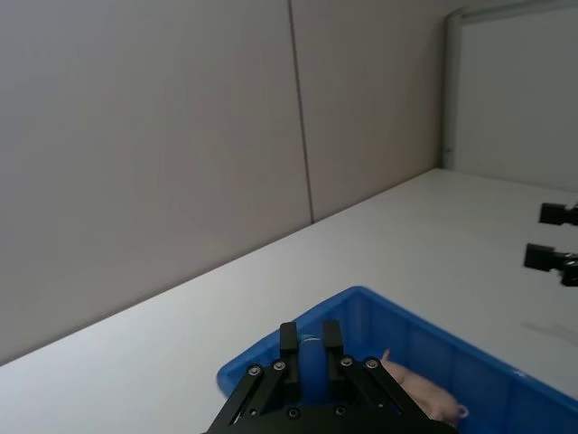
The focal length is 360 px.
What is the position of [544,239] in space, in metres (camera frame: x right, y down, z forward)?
(0.403, 0.043, 0.560)

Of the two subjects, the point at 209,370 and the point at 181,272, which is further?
the point at 181,272

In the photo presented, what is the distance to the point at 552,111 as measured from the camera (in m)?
0.681

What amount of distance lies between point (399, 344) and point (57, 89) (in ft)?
1.458

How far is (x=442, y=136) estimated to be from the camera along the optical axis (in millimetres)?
881

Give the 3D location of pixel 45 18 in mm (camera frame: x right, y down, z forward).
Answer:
(-255, -201, 367)

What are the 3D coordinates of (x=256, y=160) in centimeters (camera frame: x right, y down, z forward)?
(-5.4, -8.3, 57.5)

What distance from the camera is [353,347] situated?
38.6 centimetres

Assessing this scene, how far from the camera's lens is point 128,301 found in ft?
1.612

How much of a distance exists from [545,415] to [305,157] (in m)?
0.487

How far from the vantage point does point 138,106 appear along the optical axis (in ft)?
1.441

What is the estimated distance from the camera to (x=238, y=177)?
1.840ft

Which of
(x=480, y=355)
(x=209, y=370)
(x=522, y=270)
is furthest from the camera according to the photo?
(x=522, y=270)

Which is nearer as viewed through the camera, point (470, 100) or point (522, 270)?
point (522, 270)

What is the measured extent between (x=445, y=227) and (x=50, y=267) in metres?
0.605

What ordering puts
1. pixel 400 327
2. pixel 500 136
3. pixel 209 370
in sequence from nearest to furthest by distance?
pixel 400 327 < pixel 209 370 < pixel 500 136

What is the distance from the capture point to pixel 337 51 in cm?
62.7

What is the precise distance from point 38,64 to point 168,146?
161mm

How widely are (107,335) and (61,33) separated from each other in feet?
1.158

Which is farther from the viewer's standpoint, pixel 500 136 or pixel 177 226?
pixel 500 136

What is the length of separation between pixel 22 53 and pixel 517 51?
2.638ft

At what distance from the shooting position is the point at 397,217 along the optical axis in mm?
689

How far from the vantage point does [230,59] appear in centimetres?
50.8
